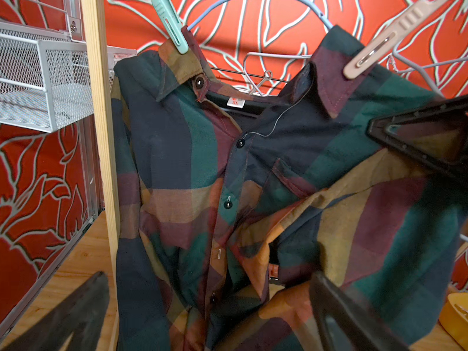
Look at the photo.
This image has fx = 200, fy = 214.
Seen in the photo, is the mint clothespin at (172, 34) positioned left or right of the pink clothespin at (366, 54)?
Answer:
Left
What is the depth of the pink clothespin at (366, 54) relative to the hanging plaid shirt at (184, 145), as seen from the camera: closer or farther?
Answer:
Closer
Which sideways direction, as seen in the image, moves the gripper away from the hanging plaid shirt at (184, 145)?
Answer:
Right
